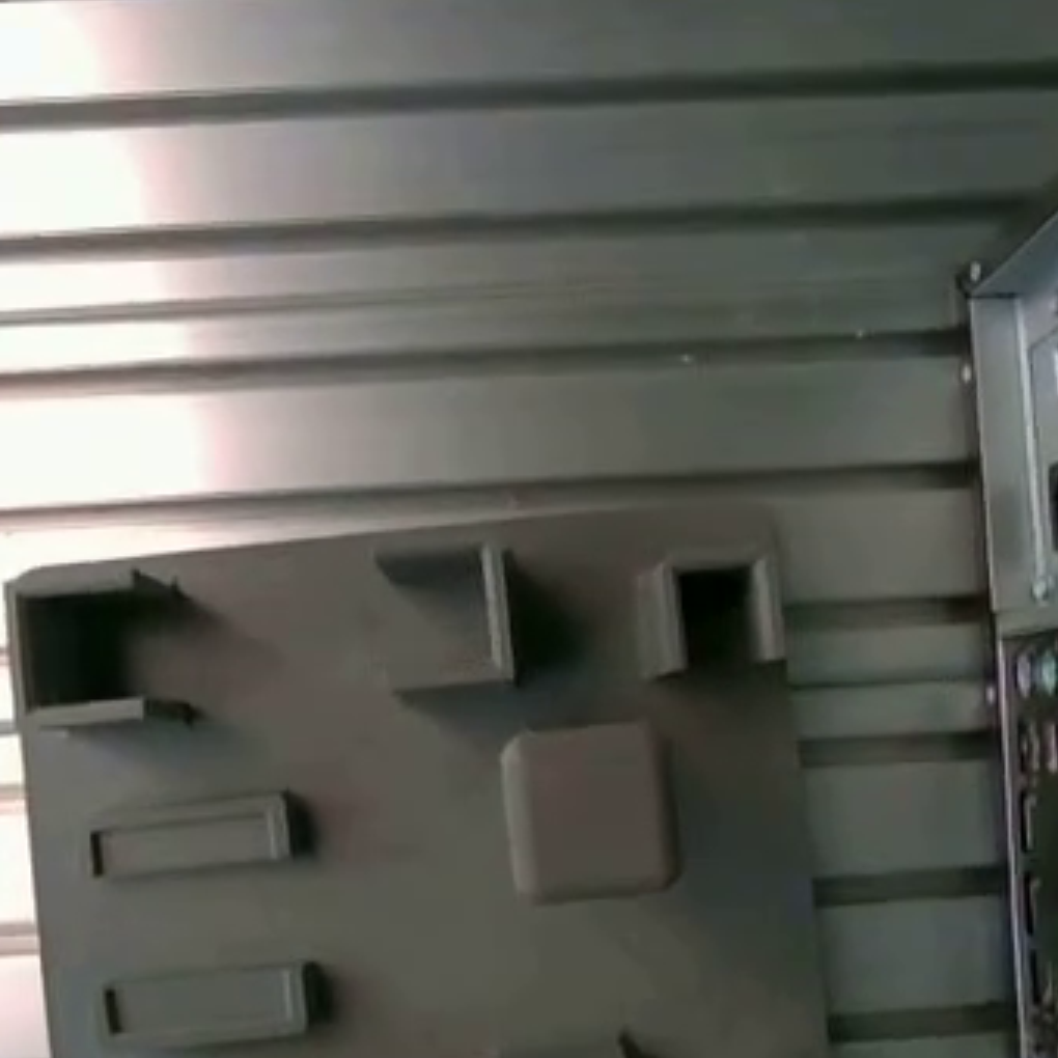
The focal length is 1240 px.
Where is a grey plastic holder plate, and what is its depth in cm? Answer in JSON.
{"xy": [424, 813], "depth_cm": 34.7}
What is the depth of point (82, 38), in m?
0.361
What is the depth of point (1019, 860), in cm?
34.1
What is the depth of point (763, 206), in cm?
36.4
